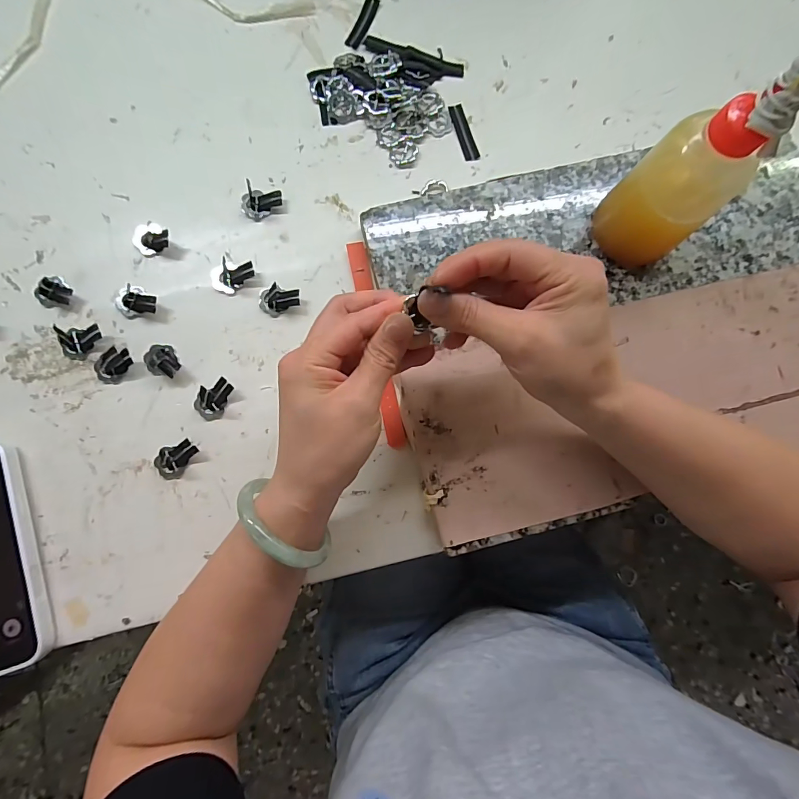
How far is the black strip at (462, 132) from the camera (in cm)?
36.5
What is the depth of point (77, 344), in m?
0.312
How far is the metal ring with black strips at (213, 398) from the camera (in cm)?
31.9
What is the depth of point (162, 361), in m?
0.317
